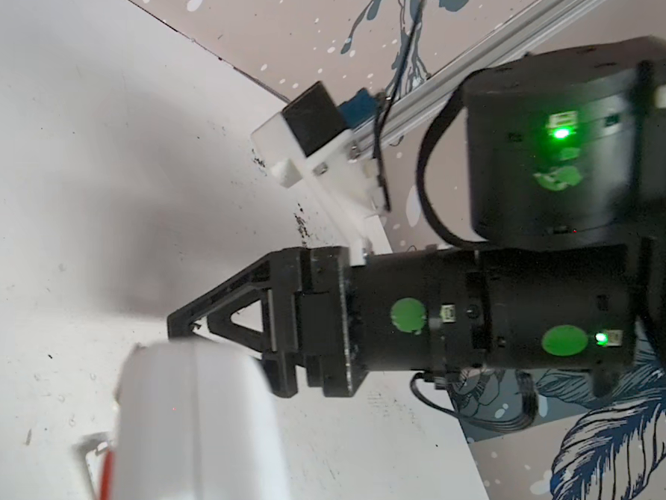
<question>How far does the point at [444, 498] lie from the point of view of this shot?</question>
<answer>642 mm</answer>
<question>Along the viewing direction, how far away is the point at [190, 201]?</question>
<answer>452 mm</answer>
<question>Report the point-to-point distance between the point at [190, 201] and the point at [523, 438].</question>
<answer>610 mm</answer>
